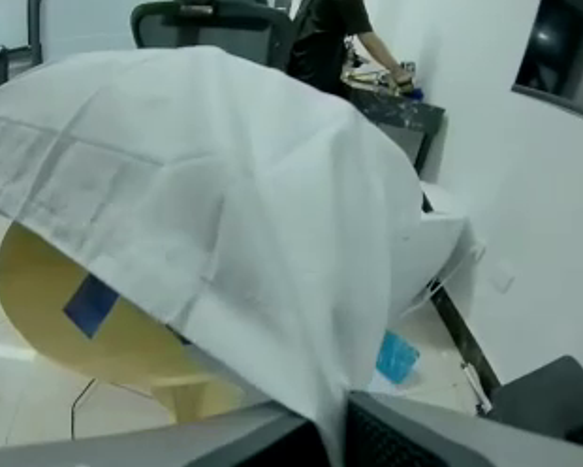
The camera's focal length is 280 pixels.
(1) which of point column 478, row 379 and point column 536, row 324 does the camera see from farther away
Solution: Point column 478, row 379.
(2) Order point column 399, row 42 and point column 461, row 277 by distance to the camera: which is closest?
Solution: Point column 461, row 277.
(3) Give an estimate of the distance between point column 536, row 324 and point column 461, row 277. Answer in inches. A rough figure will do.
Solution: 17 inches.
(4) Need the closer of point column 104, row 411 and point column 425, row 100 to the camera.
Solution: Point column 104, row 411.
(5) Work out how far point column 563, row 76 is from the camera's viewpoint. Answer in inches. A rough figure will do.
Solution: 12 inches.
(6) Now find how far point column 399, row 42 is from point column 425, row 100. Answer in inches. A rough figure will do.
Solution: 29 inches.
